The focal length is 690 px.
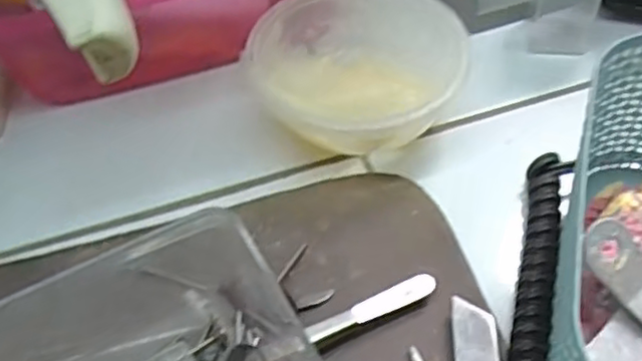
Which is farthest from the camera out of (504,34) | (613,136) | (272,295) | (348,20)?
(504,34)

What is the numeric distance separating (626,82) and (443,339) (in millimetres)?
131

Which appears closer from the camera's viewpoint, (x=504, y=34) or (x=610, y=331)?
(x=610, y=331)

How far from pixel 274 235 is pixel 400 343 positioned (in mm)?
75

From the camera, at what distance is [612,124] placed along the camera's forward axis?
290 millimetres

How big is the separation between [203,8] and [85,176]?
104 millimetres

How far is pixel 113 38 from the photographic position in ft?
0.845

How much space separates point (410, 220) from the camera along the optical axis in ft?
1.008

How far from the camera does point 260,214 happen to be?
0.316m

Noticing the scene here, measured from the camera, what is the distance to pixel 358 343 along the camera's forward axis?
0.886ft

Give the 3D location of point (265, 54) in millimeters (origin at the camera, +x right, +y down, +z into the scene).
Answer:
(-24, -58, 325)

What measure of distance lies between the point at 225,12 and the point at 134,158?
0.087 m

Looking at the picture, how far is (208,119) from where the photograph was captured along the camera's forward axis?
0.358 meters

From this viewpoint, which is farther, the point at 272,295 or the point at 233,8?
the point at 233,8

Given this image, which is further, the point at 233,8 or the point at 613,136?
the point at 233,8

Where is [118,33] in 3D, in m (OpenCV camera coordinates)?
(-0.071, -0.053, 0.259)

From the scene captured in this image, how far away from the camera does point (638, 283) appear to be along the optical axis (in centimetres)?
23.5

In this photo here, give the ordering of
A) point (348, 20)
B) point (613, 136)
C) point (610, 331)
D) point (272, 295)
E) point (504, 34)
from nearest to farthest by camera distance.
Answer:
point (610, 331) < point (272, 295) < point (613, 136) < point (348, 20) < point (504, 34)

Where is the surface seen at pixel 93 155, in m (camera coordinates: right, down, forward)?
(-0.113, -0.012, 0.365)

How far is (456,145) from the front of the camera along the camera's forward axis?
33.8 centimetres

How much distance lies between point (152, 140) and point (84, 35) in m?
0.117

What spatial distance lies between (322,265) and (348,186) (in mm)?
45

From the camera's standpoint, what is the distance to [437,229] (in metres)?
0.302
